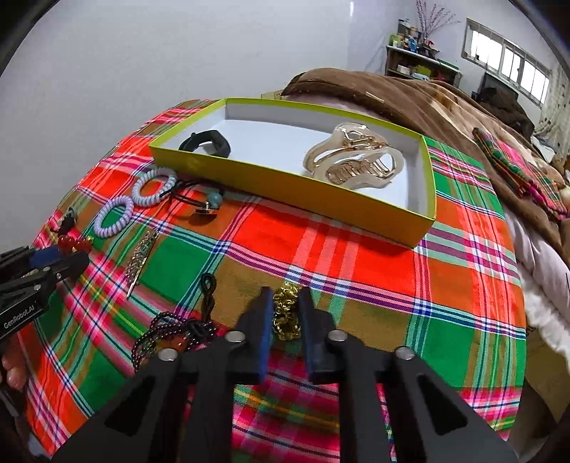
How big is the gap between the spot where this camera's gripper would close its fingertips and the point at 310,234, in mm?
49

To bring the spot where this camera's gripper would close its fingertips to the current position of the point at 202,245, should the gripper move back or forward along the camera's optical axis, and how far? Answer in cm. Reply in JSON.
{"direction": "forward", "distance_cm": 2.1}

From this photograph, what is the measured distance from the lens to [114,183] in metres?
0.206

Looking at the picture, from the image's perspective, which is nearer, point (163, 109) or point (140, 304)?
point (140, 304)

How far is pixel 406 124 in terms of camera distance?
1.024 feet

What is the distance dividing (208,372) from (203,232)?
0.382ft

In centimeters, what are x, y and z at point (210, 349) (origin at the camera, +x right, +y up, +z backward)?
(-2.6, -4.0, -6.9)

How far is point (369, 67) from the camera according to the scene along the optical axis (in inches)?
52.75

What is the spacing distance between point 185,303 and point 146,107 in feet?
2.906

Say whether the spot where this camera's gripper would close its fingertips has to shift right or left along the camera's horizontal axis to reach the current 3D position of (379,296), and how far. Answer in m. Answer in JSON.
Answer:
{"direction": "right", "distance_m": 0.058}

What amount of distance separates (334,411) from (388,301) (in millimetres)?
72

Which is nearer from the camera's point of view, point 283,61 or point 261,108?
point 261,108

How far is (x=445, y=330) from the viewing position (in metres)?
0.104

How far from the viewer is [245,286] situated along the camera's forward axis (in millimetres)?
131

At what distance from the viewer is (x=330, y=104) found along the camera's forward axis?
0.363 m

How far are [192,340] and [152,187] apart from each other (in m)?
0.167

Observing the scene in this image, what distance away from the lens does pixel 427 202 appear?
141mm

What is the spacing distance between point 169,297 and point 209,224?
63 mm

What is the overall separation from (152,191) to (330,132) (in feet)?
0.711

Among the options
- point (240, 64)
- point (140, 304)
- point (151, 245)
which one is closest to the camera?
point (140, 304)

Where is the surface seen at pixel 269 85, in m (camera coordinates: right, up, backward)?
(-0.075, 0.818, -0.959)

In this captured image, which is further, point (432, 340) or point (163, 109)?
point (163, 109)

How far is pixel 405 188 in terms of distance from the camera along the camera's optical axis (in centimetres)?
18.3

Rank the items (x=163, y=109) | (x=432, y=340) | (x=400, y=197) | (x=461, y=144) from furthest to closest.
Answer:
1. (x=163, y=109)
2. (x=461, y=144)
3. (x=400, y=197)
4. (x=432, y=340)

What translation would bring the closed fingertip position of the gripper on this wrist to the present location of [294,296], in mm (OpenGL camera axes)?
(5, 5, 11)

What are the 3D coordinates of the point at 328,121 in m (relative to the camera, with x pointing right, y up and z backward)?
(0.056, 0.146, -0.240)

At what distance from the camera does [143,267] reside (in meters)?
0.140
